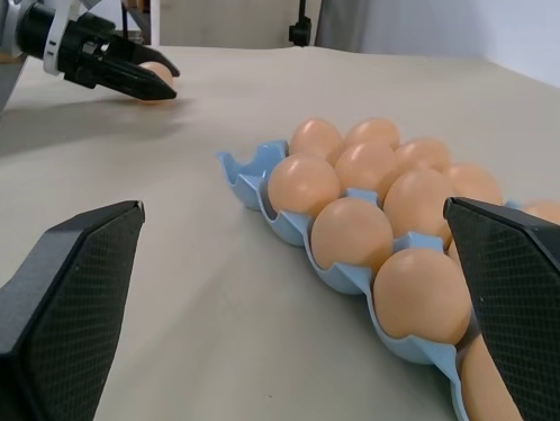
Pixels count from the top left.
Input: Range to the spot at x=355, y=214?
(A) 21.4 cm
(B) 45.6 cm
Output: A
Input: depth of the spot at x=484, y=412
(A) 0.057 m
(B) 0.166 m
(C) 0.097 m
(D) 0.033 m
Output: B
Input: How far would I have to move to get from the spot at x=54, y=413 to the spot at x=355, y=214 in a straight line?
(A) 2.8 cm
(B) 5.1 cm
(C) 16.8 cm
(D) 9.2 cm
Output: C
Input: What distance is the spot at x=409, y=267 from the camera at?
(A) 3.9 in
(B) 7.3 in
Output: B
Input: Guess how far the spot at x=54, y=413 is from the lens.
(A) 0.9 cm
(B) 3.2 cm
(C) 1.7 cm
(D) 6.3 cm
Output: D
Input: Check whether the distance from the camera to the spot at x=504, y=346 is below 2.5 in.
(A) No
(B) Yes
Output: A
